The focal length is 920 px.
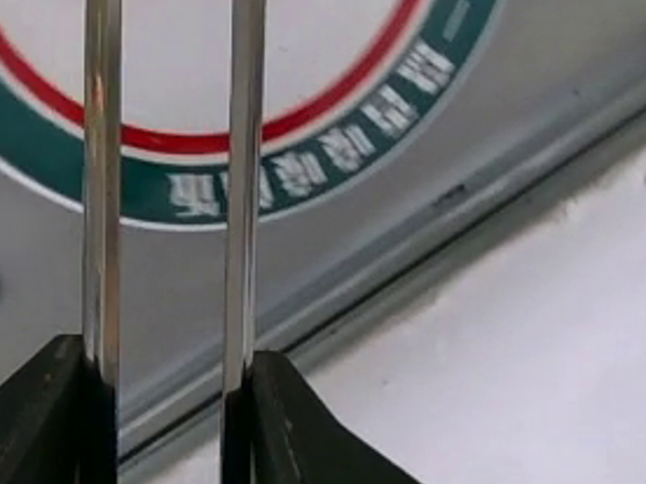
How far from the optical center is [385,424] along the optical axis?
0.373 m

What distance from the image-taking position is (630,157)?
0.381 m

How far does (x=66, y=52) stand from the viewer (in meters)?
0.263

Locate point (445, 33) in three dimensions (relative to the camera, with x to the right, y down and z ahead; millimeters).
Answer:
(39, -67, 305)

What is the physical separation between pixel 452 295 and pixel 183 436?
11.7 cm

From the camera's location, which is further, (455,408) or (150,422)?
(455,408)

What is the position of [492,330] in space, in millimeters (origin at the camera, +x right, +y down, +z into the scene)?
(67, 36, 380)

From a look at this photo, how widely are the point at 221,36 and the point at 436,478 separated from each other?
0.702 feet

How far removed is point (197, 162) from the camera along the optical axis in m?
0.287

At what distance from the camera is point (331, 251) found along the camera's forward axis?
0.333 metres

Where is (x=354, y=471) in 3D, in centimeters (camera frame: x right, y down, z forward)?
(0.3, 2.3, 9.2)

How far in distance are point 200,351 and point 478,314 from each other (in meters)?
0.116

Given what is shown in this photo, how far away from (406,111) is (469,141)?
1.73 inches

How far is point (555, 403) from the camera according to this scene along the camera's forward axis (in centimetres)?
41.0

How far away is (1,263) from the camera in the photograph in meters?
0.279

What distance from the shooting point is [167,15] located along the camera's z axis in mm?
274

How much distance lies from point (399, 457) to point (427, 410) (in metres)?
0.023

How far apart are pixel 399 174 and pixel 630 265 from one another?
126 mm

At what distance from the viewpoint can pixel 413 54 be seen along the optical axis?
0.304 metres
